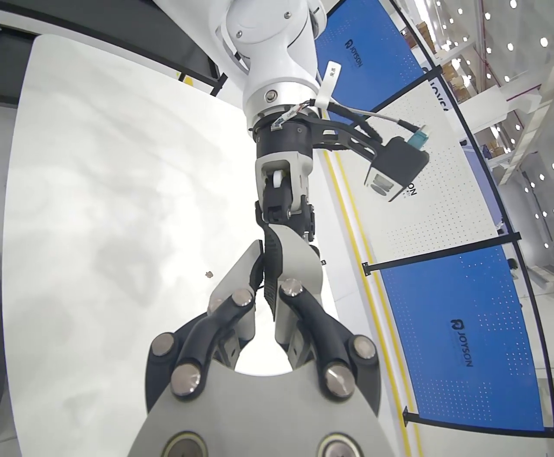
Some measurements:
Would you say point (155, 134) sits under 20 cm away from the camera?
No
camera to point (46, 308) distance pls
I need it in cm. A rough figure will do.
21 cm or so.
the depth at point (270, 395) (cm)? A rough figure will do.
The camera is 5 cm from point (270, 395).
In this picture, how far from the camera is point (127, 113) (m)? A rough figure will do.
Roughly 0.32 m from the viewpoint.
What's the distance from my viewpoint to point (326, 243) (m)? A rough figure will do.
Estimated at 1.68 m.
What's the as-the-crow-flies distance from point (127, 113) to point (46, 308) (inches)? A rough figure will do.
Around 11 in.
